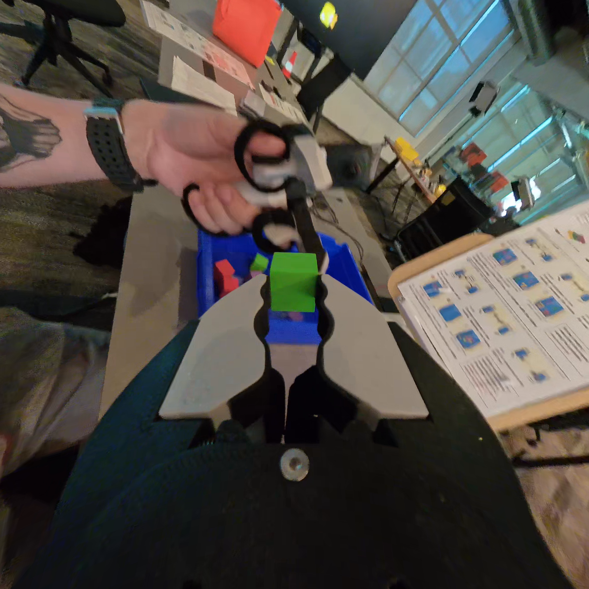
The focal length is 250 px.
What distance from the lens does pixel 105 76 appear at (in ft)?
5.443

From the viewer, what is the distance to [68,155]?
219 millimetres

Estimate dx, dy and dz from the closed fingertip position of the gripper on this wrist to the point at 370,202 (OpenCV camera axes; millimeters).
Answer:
(1114, -1348, 3479)

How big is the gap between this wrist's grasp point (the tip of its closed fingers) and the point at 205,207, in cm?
13.3

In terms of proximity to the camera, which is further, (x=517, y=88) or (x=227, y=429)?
(x=517, y=88)

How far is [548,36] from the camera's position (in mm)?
3820

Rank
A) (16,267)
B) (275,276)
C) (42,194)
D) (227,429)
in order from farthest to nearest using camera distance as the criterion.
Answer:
(42,194), (16,267), (275,276), (227,429)

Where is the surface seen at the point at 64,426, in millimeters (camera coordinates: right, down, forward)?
(-320, 184, 344)

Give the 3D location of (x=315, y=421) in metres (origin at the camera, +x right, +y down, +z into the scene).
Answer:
(0.029, 0.176, 0.342)

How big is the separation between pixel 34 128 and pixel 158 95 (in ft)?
1.999

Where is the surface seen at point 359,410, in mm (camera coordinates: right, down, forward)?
(17, 31, 65)

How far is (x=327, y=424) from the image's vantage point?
33.9 centimetres

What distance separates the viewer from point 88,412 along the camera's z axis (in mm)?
362

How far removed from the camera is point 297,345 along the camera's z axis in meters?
0.443

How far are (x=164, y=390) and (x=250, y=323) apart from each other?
1.36 inches

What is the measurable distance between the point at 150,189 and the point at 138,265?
178mm

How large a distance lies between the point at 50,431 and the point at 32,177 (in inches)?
12.66

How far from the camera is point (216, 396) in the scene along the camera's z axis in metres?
0.067

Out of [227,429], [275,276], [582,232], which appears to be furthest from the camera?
[582,232]

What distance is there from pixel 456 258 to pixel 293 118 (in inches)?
46.87

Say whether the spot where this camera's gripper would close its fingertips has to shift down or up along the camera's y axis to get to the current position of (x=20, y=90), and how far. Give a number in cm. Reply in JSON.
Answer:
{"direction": "up", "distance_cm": 16.3}

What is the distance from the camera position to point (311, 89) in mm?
2008

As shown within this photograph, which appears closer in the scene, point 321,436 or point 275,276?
point 275,276

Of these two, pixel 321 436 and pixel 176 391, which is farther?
pixel 321 436

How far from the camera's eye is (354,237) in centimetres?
83.7

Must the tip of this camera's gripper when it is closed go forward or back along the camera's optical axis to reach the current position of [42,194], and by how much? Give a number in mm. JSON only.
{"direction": "forward", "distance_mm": 903}

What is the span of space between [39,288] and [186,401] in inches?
46.80
